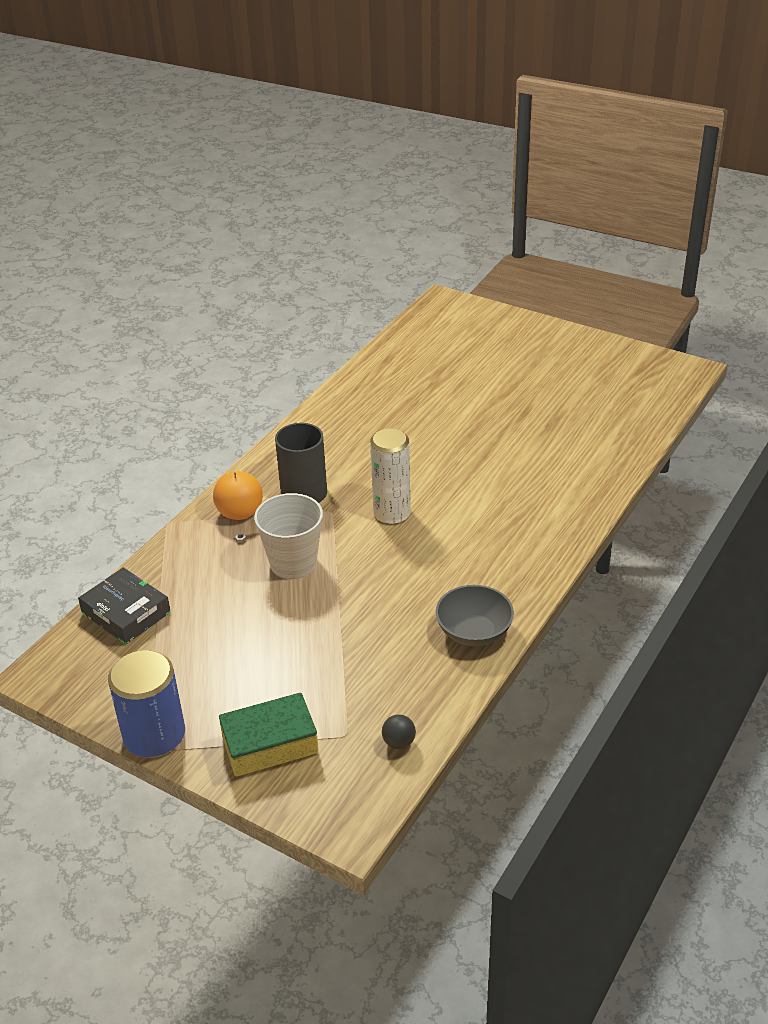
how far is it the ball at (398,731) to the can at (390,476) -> 0.41m
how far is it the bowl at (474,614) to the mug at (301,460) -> 0.33m
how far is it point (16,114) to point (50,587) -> 2.60m
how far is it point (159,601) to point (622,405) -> 0.80m
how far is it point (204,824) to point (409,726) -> 0.85m
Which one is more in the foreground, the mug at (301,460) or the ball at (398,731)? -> the ball
